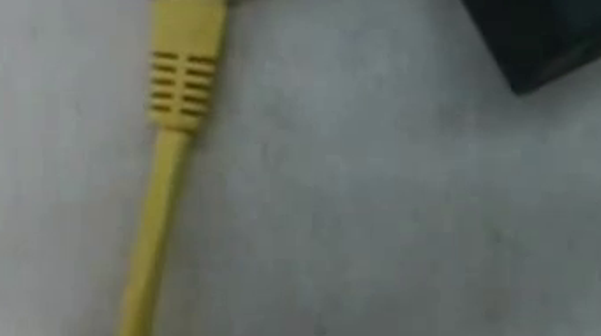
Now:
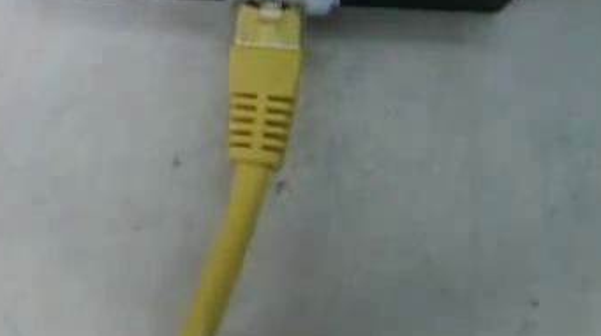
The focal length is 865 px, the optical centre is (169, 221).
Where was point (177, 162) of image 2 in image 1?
out of view
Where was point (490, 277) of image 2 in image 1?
out of view
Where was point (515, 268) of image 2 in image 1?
out of view
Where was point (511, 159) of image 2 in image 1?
out of view
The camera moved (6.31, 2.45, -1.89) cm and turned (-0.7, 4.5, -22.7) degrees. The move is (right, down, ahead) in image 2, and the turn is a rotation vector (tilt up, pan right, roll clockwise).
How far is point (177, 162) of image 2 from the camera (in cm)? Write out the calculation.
Match in image 1: out of view, so can't triangulate
Depth ≈ 14.7 cm
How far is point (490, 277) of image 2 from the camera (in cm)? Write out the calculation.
Match in image 1: out of view, so can't triangulate
Depth ≈ 14.4 cm
